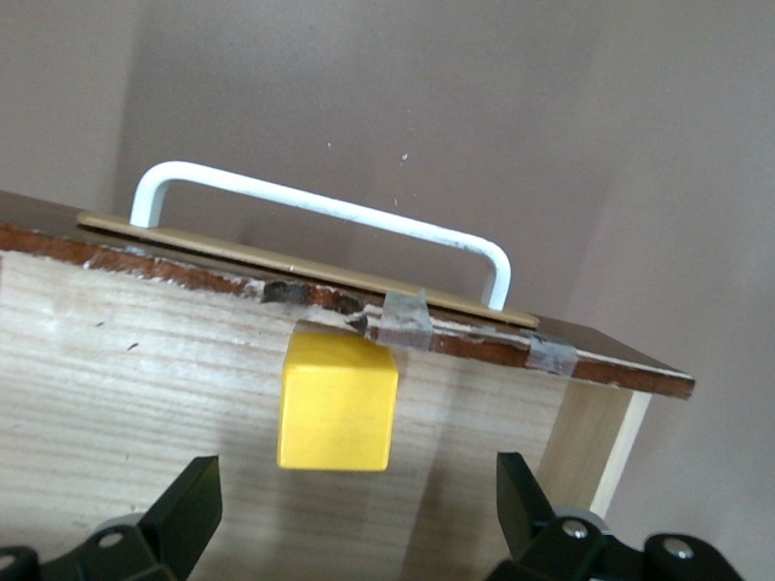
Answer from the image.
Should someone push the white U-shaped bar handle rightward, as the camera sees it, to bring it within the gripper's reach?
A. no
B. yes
B
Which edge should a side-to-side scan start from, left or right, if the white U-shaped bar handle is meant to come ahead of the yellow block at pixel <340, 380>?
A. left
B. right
A
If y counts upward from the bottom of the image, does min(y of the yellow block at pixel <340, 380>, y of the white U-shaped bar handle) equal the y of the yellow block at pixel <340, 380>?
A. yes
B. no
A
